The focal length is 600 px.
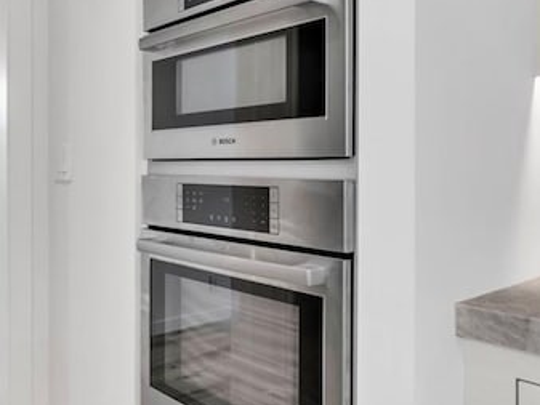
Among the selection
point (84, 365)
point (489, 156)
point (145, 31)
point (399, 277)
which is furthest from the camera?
point (84, 365)

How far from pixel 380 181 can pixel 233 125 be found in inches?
16.4

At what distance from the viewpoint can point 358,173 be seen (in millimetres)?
1103

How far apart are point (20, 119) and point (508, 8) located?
1.51 m

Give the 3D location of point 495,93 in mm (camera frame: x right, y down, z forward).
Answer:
(436, -216, 1252)

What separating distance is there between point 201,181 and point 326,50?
461mm

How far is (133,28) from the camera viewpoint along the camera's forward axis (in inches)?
63.9

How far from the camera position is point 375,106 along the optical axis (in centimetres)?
105

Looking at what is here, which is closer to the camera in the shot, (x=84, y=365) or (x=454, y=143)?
(x=454, y=143)

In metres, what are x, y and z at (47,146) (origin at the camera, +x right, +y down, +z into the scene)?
(-0.79, -0.20, 2.03)

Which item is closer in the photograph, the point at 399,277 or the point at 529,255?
the point at 399,277

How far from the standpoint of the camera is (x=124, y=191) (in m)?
1.69

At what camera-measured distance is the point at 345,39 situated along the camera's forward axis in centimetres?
110

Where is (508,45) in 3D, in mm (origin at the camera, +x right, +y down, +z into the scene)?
(477, -321, 1292)

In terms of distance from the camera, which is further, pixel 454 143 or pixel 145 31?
pixel 145 31

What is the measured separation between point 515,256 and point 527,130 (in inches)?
10.8

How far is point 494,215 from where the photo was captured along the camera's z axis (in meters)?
1.25

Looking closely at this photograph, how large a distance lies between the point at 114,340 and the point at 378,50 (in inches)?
45.9

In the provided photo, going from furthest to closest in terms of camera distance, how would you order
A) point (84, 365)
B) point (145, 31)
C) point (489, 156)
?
point (84, 365) → point (145, 31) → point (489, 156)

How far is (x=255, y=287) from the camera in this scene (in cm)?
130

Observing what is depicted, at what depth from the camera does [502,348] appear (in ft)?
3.67

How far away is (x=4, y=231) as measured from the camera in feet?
6.53

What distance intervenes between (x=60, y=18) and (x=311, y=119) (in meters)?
1.21
